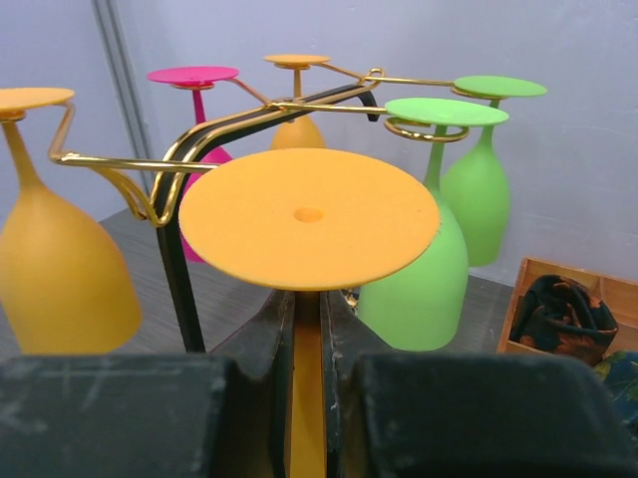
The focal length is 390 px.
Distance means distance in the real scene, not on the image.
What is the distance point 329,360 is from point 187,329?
207mm

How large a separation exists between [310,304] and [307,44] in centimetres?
53.1

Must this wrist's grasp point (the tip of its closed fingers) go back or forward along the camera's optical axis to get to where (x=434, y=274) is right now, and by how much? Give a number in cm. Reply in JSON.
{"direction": "forward", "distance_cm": 11.8}

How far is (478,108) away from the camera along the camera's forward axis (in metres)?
0.24

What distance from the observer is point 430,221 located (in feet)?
0.36

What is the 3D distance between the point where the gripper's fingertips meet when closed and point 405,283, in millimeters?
130

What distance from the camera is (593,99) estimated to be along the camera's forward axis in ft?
1.37

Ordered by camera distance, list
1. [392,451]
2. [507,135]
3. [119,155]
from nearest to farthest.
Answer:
[392,451] → [507,135] → [119,155]

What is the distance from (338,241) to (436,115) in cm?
16.1

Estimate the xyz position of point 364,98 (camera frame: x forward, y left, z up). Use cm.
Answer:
(37.4, -4.9, 14.0)

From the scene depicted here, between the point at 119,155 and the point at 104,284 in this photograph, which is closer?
the point at 104,284

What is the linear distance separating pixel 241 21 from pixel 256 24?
28mm

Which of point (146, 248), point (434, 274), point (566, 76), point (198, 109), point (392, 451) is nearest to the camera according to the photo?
point (392, 451)

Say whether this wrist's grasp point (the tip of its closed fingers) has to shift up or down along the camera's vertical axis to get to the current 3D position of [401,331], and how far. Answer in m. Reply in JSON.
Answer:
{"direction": "down", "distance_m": 0.044}

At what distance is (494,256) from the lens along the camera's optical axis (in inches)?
15.23

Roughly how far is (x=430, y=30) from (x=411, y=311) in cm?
37.0

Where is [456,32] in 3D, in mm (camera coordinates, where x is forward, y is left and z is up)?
(455, -167, 248)

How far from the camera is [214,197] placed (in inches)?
4.59

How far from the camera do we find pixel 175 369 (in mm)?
34

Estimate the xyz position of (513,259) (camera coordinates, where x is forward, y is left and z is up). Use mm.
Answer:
(543, -279, -22)

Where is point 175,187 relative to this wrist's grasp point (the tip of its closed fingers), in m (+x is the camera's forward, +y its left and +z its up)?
(0.061, 0.072, 0.048)

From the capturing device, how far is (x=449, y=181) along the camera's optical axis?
14.45 inches

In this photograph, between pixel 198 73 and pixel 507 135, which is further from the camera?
pixel 507 135

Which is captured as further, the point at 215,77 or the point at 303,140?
the point at 303,140

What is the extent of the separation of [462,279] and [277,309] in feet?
0.70

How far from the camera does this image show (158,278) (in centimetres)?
57.6

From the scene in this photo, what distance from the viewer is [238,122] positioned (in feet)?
0.80
